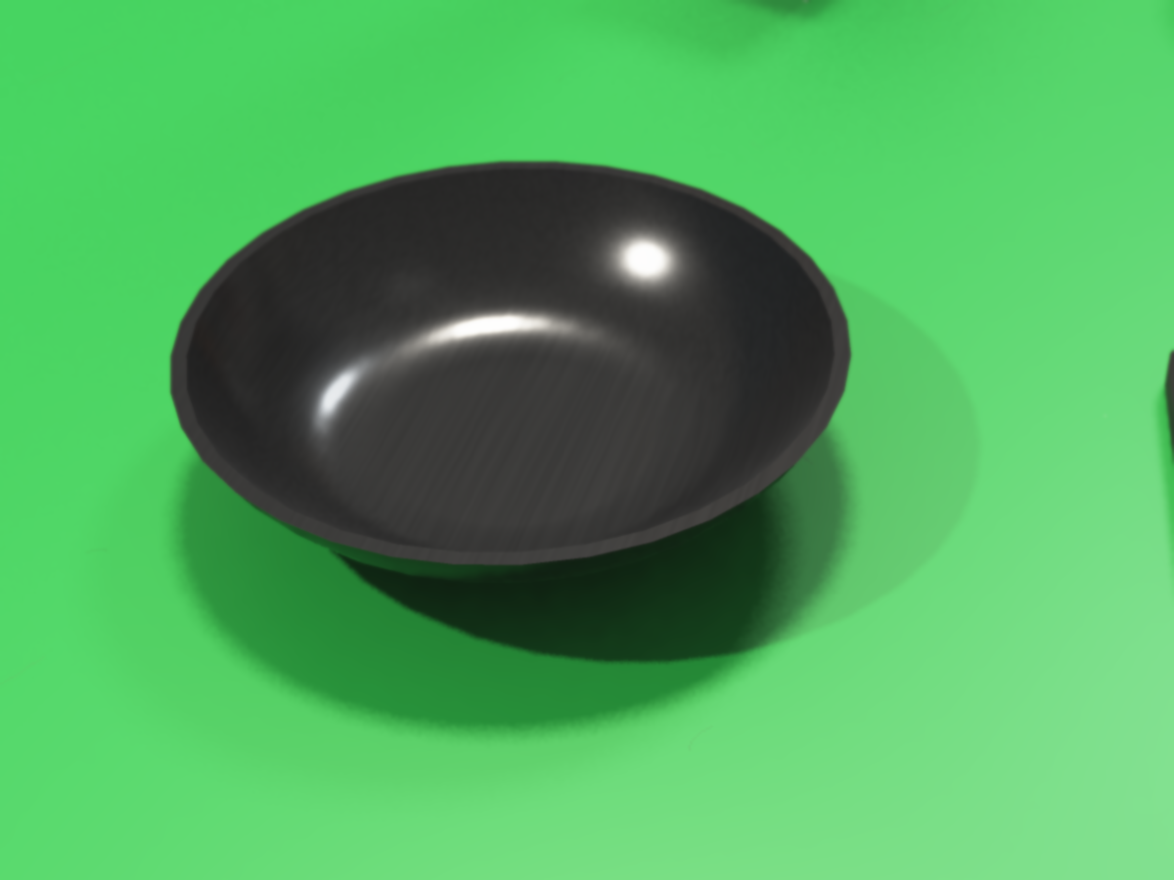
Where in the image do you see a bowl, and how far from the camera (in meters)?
(510, 368), 0.426 meters

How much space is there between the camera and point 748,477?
0.38 meters

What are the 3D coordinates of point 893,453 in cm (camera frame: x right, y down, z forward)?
(5.6, 0.2, 40.9)

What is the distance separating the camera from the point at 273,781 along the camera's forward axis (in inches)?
13.75

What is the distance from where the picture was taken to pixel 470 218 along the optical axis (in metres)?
0.44

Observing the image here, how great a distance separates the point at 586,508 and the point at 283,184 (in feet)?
0.44

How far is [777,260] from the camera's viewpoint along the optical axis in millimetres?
417

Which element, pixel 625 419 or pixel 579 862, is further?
pixel 625 419

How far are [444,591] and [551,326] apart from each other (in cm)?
7.3

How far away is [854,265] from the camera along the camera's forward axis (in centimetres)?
45.7

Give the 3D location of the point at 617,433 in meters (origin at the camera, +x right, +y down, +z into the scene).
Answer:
(0.006, -0.001, 0.409)

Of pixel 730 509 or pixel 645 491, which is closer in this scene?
pixel 730 509

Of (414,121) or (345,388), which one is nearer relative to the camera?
(345,388)

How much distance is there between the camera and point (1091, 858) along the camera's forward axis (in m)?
0.33

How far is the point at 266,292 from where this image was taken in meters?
0.42

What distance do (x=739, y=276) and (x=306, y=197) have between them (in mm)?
110

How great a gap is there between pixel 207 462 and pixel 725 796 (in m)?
0.10

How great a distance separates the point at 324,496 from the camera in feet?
1.29
